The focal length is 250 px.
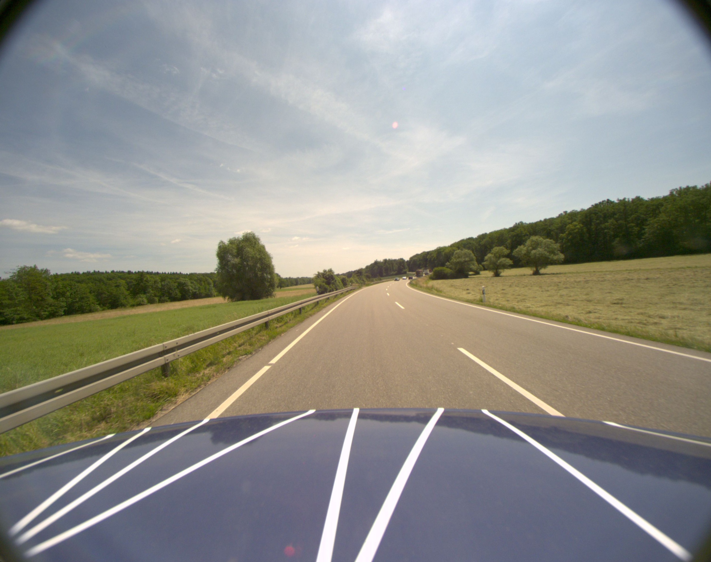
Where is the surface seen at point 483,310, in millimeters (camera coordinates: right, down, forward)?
(6393, 1353, 12635)

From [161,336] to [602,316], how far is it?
25.6 metres

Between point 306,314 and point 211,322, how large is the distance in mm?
10838

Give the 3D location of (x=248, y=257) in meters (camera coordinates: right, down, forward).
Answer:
(-22.54, -5.46, 52.08)

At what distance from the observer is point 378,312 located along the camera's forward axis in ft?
42.0

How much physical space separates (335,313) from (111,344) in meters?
12.8

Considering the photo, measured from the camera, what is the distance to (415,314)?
11.9 metres

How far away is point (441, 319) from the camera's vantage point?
1038cm

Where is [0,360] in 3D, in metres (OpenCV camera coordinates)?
(-16.25, 3.50, 11.39)

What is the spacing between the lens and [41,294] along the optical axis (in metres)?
74.2

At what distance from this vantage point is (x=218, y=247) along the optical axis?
5347cm

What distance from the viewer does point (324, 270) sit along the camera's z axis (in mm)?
41910

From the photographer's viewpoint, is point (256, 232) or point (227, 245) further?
point (256, 232)

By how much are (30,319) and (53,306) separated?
8.68 meters

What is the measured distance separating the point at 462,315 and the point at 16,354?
2269cm

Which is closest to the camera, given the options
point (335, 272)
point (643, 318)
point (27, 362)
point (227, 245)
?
point (27, 362)

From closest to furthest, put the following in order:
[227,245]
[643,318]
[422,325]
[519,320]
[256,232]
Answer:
[422,325], [519,320], [643,318], [227,245], [256,232]

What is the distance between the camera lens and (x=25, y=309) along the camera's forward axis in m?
68.0

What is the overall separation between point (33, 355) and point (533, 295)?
39794 millimetres

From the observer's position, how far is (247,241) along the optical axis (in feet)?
179

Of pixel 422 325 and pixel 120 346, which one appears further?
pixel 120 346

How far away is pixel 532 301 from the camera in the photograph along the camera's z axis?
940 inches

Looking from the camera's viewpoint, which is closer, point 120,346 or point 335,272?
point 120,346
